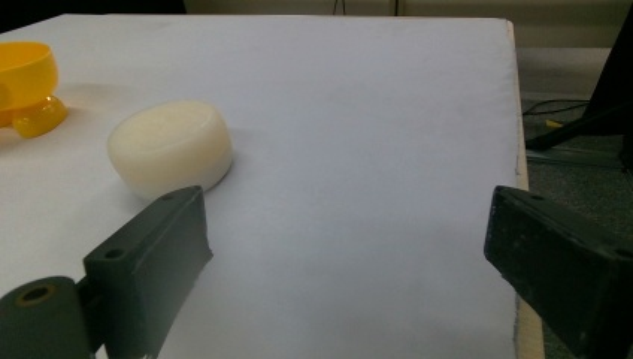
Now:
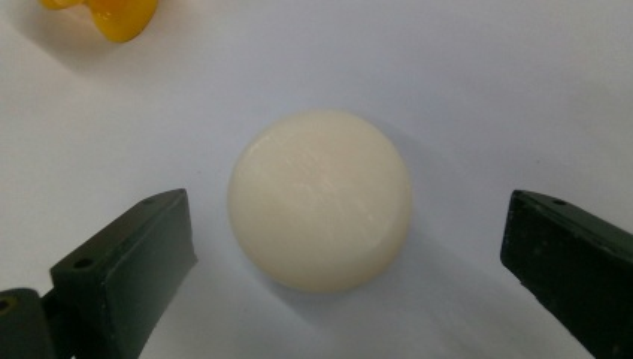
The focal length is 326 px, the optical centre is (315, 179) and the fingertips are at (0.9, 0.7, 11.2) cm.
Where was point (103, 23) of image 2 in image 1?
[21, 126]
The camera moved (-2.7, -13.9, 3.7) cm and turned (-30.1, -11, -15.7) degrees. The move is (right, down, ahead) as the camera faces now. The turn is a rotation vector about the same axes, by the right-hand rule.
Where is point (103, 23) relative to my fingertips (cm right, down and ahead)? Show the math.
Match in image 1: (21, 126)
Lens distortion: small
Without the rotation = (21, 126) rotated by (30.1, 11, 15.7) degrees = (100, -152)
Shift in y = -152 - 23 = -175 px
Pixels from centre = -152 - 179 = -331 px
Depth = (focal length · move down - pixels from centre · move ahead) / shift = (326 · (-13.9) - (-331) · 3.7) / (-175) = (-4531.4 - (-1224.7)) / (-175) = -3306.7 / (-175) = 18.9 cm
Right of the camera ≈ -12.5 cm
Down from the camera ≈ -9.1 cm
From the fingertips = (right, down, depth) - fingertips = (-12.5, -9.1, 18.9) - (0.9, 0.7, 11.2) = (-13.4, -9.8, 7.7) cm
If I closed now, would that point be between the fingertips? no
